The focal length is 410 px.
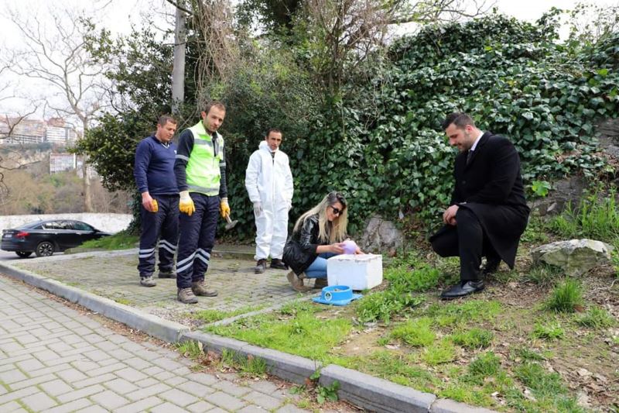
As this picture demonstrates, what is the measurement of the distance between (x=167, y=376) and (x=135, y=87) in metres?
10.2

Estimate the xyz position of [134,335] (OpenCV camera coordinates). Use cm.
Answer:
(-160, 117, 376)

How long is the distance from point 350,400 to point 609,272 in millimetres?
2792

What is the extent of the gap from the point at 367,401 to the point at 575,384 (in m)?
1.15

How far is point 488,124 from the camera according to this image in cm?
642

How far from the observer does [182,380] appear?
2.81m

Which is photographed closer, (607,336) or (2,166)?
(607,336)

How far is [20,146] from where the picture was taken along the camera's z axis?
23.5 m

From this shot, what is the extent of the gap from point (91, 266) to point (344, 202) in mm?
4856

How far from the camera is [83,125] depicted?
27594 millimetres

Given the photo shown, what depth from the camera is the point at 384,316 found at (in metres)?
3.55

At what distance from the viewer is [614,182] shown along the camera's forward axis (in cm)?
528

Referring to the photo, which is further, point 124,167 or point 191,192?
point 124,167

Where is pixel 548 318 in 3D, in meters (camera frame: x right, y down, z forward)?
(1.79, 0.84, 3.09)

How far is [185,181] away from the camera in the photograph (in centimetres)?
438

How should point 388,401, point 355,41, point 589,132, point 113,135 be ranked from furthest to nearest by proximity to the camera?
point 113,135 > point 355,41 > point 589,132 > point 388,401

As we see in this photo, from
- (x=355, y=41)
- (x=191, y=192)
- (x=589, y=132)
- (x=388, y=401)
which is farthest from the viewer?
(x=355, y=41)

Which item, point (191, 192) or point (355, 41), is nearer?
point (191, 192)

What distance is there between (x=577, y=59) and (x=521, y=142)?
2.48 metres

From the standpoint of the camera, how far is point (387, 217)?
676 cm

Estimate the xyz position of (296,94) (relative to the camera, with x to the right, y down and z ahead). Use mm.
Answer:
(-251, -2194, 8102)

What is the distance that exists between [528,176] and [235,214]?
582cm

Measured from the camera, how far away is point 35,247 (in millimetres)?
14789
